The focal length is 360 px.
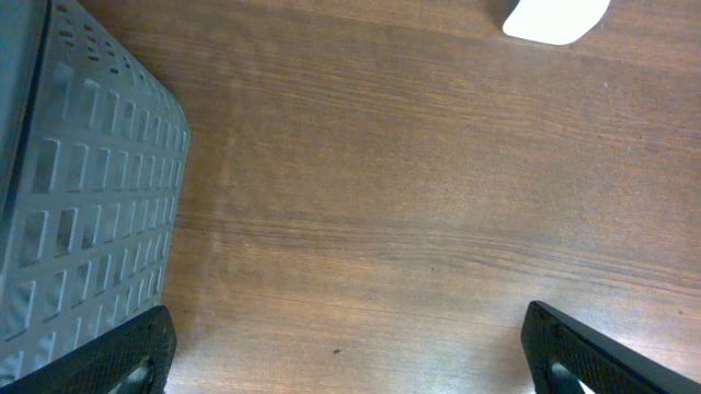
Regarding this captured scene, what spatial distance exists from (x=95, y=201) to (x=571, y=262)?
0.483 metres

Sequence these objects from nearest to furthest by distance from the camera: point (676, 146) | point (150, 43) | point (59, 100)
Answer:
point (59, 100), point (150, 43), point (676, 146)

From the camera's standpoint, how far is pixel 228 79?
16.14 inches

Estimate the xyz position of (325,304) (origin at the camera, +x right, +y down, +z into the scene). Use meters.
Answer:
(-0.032, 0.125, 0.418)

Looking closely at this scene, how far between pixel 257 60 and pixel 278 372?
1.201ft

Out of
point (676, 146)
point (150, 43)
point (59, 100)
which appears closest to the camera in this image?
point (59, 100)

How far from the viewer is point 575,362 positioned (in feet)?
0.243

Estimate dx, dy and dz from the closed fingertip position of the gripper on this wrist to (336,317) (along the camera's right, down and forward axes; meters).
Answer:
(-0.018, 0.107, 0.324)

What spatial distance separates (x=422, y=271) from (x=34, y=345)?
0.345 meters

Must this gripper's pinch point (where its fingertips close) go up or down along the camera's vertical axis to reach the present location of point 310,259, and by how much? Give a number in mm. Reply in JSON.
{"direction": "down", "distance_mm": 38}

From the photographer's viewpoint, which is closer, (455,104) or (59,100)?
(59,100)

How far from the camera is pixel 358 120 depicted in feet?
1.369

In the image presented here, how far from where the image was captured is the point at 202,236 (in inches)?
16.16

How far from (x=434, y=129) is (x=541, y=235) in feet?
0.602

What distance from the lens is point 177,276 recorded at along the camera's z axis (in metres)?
0.410

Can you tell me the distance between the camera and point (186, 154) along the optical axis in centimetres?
40.4

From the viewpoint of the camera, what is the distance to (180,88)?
40.8cm

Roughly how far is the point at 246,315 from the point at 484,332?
28.4 cm

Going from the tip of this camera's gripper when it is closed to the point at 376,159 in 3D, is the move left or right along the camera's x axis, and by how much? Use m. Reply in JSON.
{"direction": "right", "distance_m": 0.029}

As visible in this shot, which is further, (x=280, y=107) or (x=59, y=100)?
(x=280, y=107)

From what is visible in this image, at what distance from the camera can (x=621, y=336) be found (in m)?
0.435

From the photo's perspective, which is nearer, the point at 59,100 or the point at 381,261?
the point at 59,100

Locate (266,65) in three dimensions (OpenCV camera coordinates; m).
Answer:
(-0.100, -0.155, 0.412)

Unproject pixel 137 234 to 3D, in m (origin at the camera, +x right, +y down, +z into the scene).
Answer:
(-0.183, 0.031, 0.300)

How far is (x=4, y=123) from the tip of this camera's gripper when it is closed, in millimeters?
143

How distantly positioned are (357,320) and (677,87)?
48.4cm

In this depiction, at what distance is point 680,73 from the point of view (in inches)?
17.05
